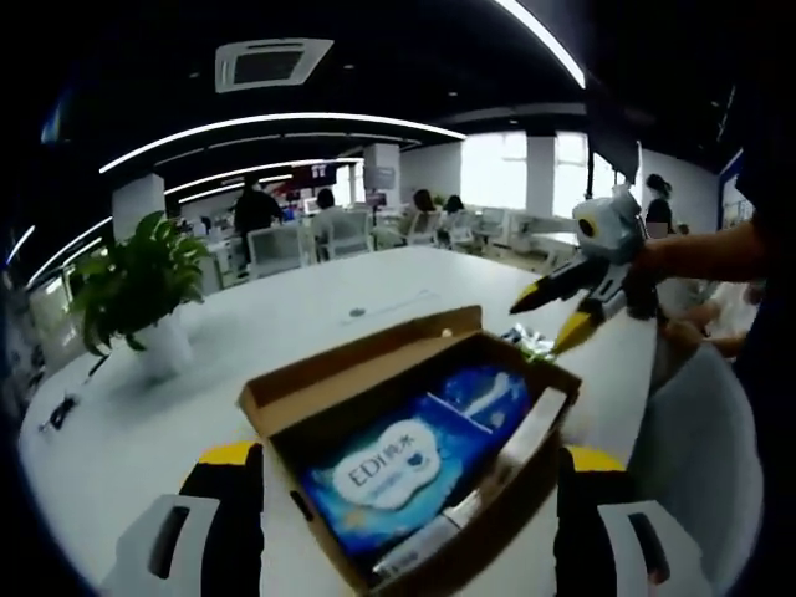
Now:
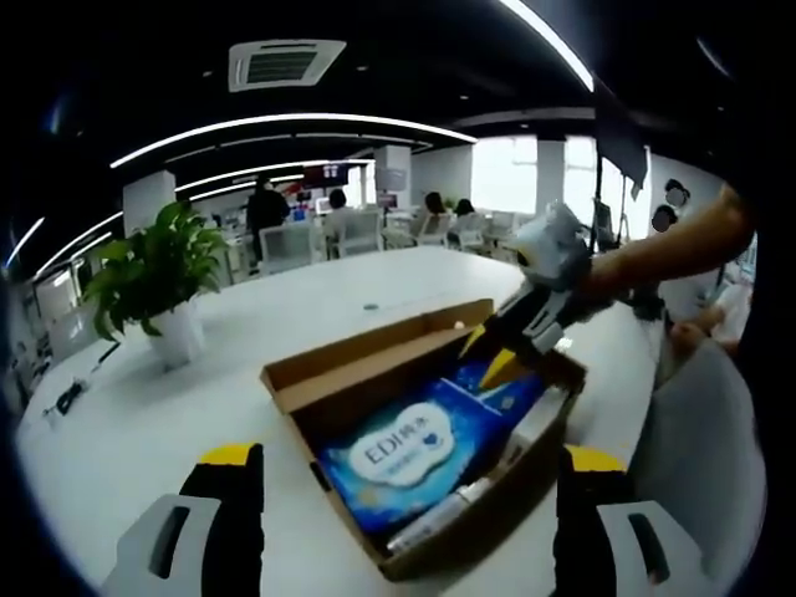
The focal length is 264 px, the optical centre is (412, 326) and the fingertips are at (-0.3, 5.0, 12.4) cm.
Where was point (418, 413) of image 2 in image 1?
[403, 431]
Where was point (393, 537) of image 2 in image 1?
[379, 560]
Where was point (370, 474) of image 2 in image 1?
[354, 497]
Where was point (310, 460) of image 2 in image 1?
[290, 488]
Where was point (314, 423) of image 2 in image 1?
[296, 443]
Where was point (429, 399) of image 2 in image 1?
[414, 416]
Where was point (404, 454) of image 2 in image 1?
[389, 476]
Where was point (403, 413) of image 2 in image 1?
[387, 431]
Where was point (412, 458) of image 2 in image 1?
[397, 479]
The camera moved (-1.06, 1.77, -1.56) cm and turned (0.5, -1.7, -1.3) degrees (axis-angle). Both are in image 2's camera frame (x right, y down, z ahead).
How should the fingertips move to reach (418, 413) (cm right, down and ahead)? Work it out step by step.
Match in image 1: (403, 431)
Lens distortion: too large to triangulate
Depth by eye: about 27.1 cm
Right of the camera: about 0.7 cm
Down from the camera: about 9.3 cm
Offset = (right, down, depth) - fingertips = (0.7, 9.3, 27.1) - (-0.3, 5.0, 12.4) = (1.0, 4.3, 14.7) cm
Between the fingers? no
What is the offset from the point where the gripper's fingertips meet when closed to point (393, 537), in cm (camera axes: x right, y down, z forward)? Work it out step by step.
Match in image 1: (379, 560)
Lens distortion: too large to triangulate
Depth by eye: about 15.9 cm
Right of the camera: about -1.5 cm
Down from the camera: about 16.7 cm
Offset = (right, down, depth) - fingertips = (-1.5, 16.7, 15.9) - (-0.3, 5.0, 12.4) = (-1.2, 11.7, 3.5) cm
Between the fingers? no
